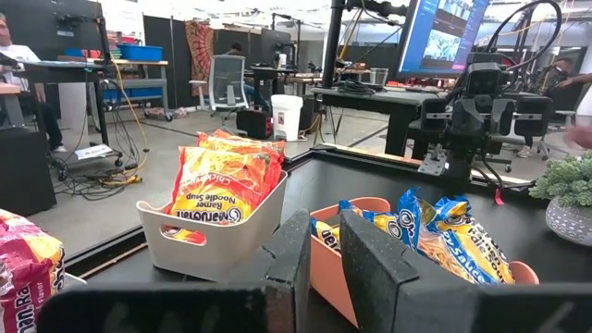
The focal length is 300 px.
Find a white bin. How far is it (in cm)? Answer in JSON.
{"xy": [287, 103], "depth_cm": 426.2}
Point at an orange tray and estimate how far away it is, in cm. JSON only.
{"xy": [327, 277], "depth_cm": 30.6}
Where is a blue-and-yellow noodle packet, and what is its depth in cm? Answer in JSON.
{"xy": [326, 232], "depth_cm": 31.7}
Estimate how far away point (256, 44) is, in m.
4.826
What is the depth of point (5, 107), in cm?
206.9
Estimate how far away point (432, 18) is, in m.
0.959
